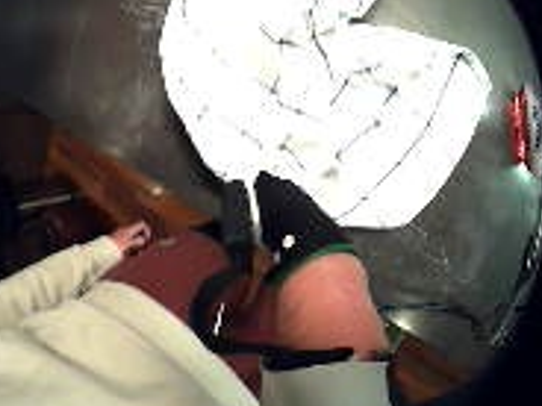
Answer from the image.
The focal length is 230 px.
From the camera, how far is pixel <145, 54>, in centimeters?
27.5

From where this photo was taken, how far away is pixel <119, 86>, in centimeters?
29.6

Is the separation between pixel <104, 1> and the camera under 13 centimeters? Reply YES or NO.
NO

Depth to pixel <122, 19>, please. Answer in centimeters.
26.4

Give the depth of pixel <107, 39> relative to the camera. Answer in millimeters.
277

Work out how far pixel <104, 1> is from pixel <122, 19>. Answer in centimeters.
8.9

